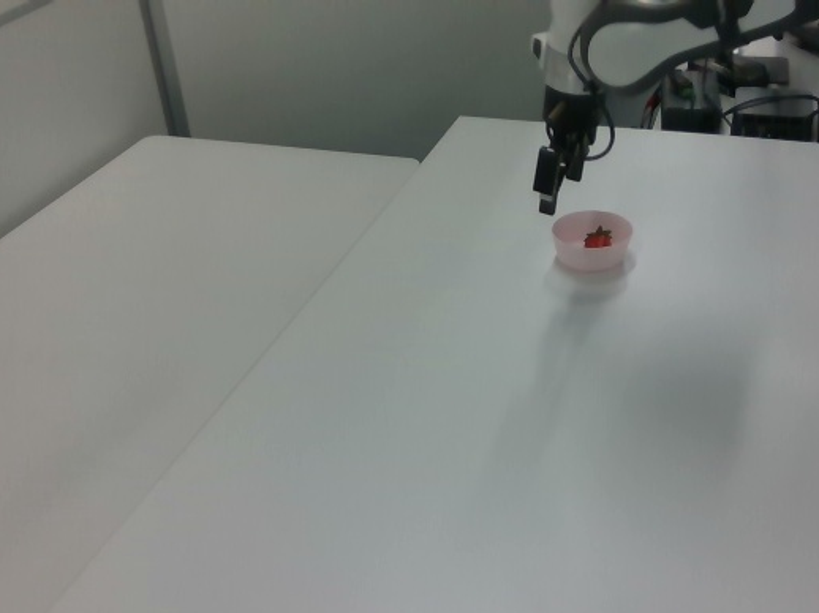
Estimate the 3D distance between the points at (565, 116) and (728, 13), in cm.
27.3
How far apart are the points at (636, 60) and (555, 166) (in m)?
0.217
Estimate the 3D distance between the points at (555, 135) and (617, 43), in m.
0.219
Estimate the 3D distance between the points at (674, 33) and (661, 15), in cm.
2.2
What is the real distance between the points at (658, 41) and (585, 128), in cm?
22.0
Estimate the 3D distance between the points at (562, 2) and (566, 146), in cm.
17.9
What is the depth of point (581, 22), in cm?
108.7
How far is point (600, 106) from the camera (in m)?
1.177
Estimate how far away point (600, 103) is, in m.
1.172
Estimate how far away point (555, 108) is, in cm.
117.6
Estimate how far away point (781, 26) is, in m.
0.920
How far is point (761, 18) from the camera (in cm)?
92.0
